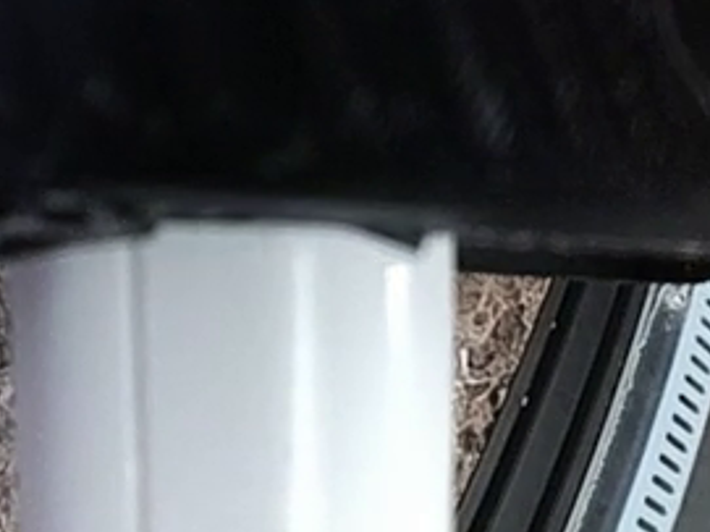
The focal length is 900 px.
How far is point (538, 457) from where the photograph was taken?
0.372 meters

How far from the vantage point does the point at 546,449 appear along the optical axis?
375mm

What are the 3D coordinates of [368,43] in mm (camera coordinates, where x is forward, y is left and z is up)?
(23, 0, 6)

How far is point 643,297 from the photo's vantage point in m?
0.420

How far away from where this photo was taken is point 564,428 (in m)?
0.383

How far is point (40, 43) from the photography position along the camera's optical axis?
0.92 inches

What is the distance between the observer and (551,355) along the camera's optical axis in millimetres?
384

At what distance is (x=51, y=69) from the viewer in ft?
0.077

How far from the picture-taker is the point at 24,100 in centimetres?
2.4

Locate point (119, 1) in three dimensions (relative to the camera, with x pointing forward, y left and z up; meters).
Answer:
(0.023, 0.006, 0.007)

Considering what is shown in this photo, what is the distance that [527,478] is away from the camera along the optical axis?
0.368m
